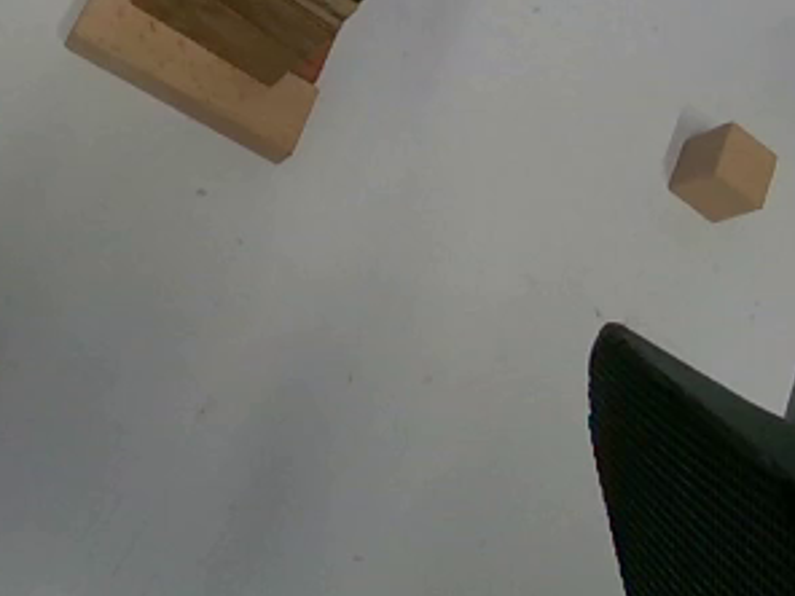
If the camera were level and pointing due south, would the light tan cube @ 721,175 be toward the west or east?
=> west
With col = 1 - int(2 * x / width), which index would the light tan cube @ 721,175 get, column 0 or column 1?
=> column 0
